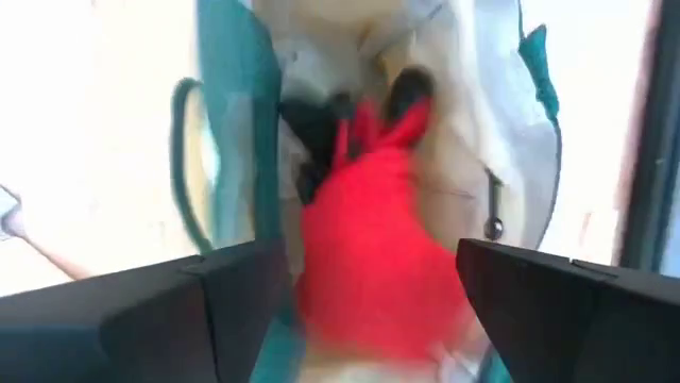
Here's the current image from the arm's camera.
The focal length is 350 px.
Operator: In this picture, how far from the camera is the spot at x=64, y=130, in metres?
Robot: 0.224 metres
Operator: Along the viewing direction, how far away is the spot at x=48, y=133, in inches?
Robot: 8.8 inches
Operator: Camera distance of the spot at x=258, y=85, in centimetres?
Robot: 10.9 centimetres
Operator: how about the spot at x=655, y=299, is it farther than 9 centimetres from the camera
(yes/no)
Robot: no
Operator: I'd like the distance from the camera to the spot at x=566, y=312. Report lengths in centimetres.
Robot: 6.8 centimetres
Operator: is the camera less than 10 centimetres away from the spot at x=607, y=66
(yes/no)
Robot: no
